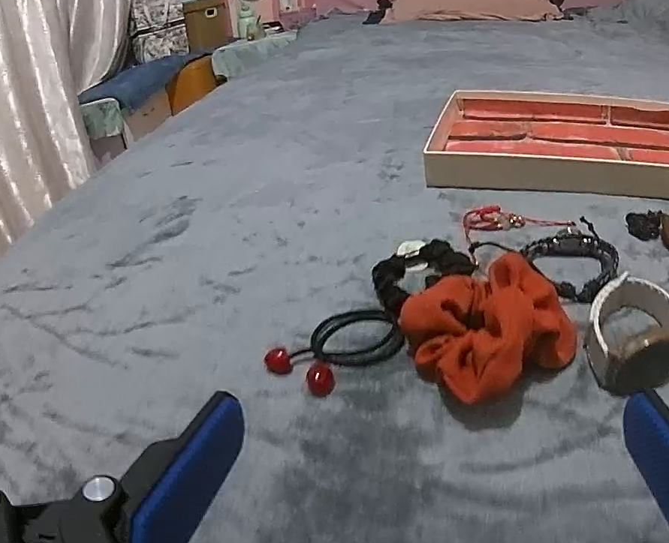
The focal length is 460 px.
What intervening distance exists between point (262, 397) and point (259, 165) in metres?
0.34

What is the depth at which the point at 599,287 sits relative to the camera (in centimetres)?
25.8

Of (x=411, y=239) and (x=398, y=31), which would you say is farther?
(x=398, y=31)

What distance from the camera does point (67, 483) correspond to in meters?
0.21

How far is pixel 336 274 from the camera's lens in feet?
1.10

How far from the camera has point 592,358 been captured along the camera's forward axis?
216mm

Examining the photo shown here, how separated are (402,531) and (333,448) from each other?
0.185 ft

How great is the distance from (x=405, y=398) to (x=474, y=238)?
6.20 inches

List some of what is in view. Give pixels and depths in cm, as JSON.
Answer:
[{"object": "red-lined tray", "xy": [588, 173], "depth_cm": 35.6}]

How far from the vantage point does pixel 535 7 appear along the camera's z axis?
145.5 centimetres

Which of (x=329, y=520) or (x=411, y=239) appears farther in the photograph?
(x=411, y=239)

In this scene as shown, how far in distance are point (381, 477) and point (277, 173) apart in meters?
0.37

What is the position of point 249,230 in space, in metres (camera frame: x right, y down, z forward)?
(-0.076, -0.035, 0.407)

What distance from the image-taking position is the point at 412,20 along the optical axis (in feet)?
4.87

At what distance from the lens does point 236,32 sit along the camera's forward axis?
2138 mm

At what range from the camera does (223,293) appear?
1.108 feet

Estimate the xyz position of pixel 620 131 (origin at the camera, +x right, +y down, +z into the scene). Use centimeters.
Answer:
(34.9, -17.7, 47.7)

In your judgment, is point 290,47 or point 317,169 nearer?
point 317,169
